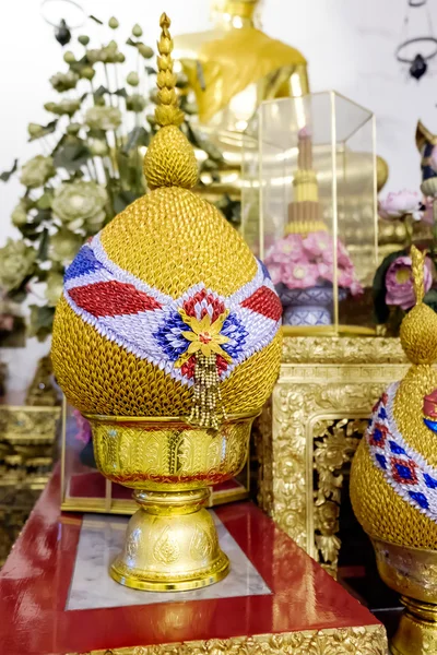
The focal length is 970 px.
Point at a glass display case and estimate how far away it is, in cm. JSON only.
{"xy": [314, 207], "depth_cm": 161.0}
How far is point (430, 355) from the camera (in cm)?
129.0
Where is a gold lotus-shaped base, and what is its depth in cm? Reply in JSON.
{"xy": [169, 495], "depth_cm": 124.0}
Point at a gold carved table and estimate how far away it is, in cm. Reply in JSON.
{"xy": [318, 432], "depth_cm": 151.4}
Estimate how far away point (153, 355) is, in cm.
115.7
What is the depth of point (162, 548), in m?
1.236
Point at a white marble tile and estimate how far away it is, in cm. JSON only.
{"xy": [118, 595], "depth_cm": 120.0}
